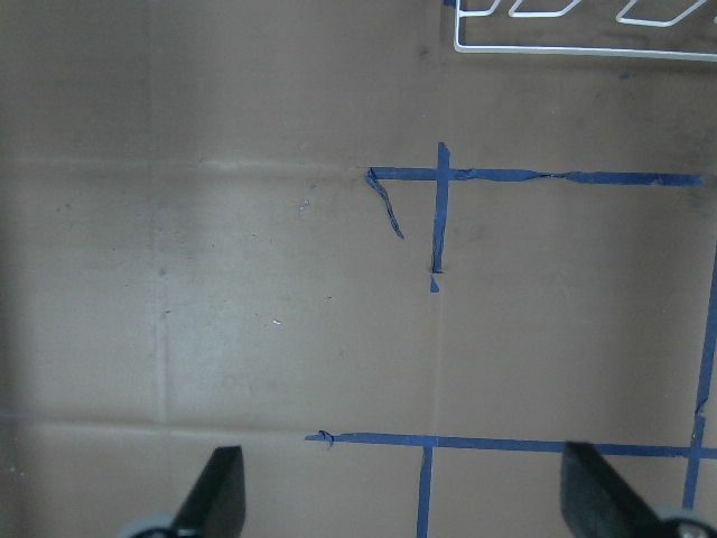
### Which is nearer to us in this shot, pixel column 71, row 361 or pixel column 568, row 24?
pixel column 568, row 24

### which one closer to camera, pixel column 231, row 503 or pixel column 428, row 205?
pixel column 231, row 503

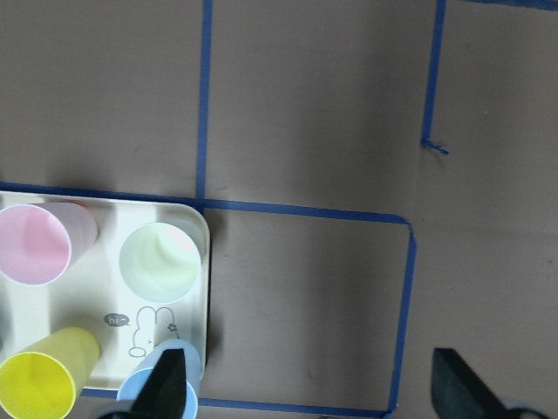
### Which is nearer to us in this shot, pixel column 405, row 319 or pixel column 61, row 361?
pixel column 61, row 361

